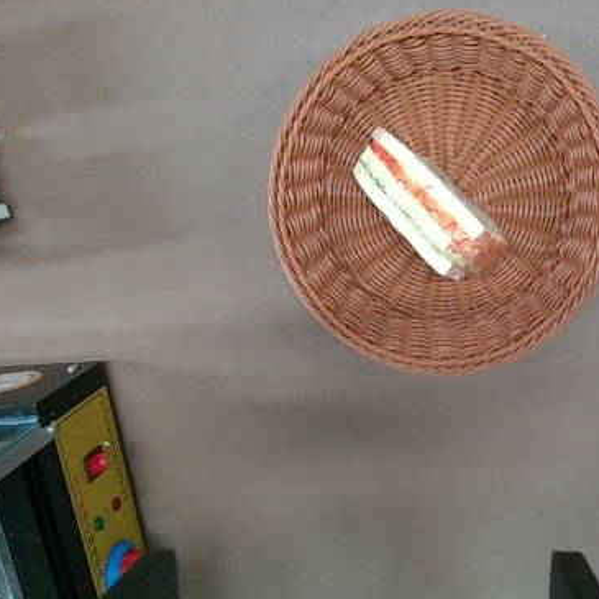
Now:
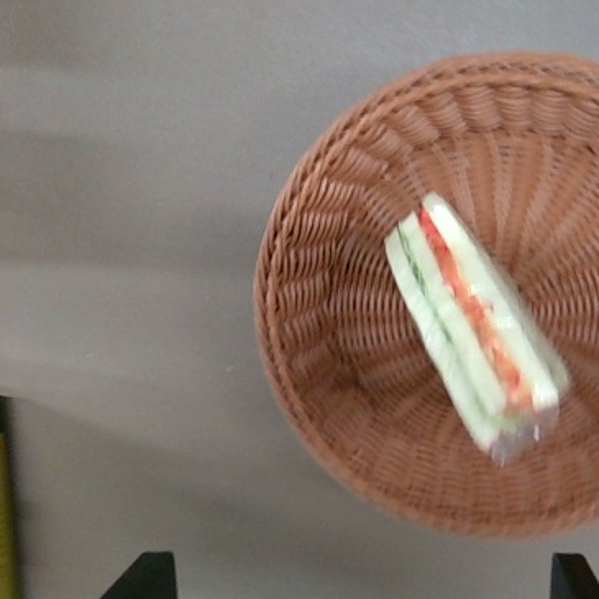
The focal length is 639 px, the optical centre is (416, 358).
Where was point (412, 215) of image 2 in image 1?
[367, 148]
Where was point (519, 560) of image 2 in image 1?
[509, 398]
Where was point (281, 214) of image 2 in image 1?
[277, 164]
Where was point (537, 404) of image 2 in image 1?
[472, 237]
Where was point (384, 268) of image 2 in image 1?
[357, 192]
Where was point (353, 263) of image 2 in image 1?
[335, 195]
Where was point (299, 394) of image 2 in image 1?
[318, 293]
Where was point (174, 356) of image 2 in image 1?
[221, 299]
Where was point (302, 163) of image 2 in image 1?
[284, 125]
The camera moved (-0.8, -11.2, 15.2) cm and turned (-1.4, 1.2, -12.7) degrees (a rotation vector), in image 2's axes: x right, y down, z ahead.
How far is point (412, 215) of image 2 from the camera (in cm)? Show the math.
In image 1: (367, 148)
Lens distortion: small
With the camera's turn undone = (367, 148) rotated by (1.4, -1.2, 12.7) degrees = (403, 123)
Parallax in y = 123 - 215 = -92 px
Pixels from centre = 123 - 358 = -235 px
Depth = (focal length * move down - pixels from centre * move ahead) / parallax = (639 * (-11.2) - (-235) * 15.2) / (-92) = (-7156.8 - (-3572)) / (-92) = -3584.8 / (-92) = 39.0 cm
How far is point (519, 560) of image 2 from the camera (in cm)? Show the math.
In image 1: (509, 398)
Lens distortion: small
With the camera's turn undone = (509, 398) rotated by (1.4, -1.2, 12.7) degrees = (486, 400)
Parallax in y = 400 - 560 = -160 px
Pixels from centre = 400 - 358 = 42 px
Depth = (focal length * move down - pixels from centre * move ahead) / parallax = (639 * (-11.2) - 42 * 15.2) / (-160) = (-7156.8 - 638.4) / (-160) = -7795.2 / (-160) = 48.7 cm
